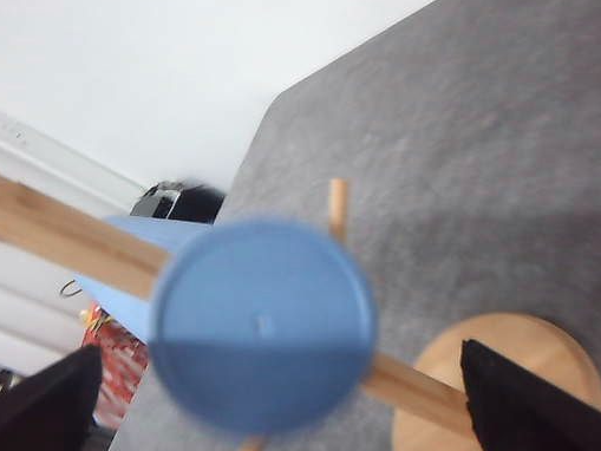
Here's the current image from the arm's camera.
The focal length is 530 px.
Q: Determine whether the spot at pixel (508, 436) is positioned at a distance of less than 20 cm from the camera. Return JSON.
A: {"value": true}
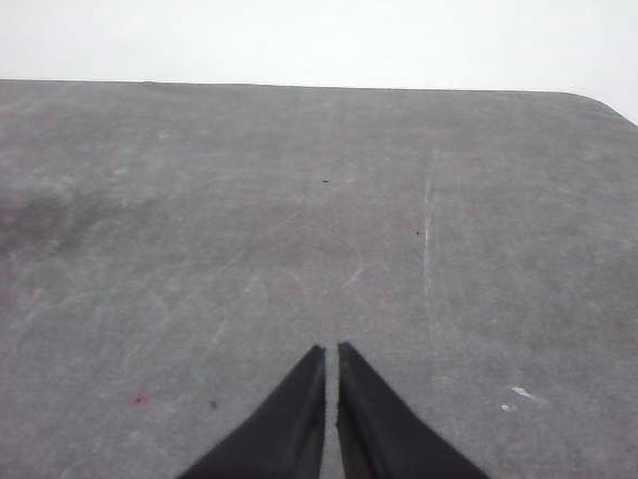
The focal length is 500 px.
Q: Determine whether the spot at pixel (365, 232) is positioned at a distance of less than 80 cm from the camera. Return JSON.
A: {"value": true}
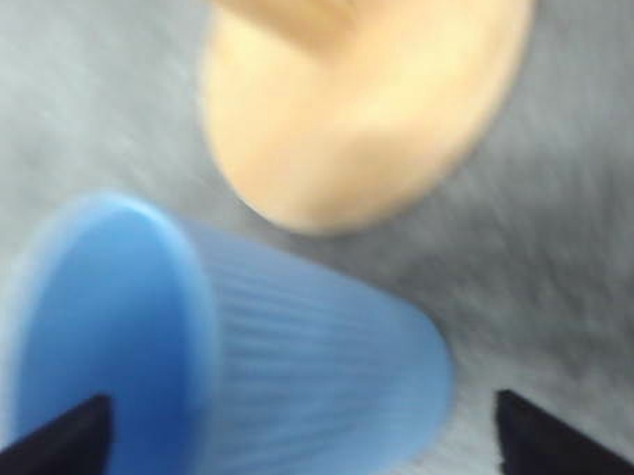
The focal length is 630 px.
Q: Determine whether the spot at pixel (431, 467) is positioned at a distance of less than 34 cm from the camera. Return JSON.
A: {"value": true}
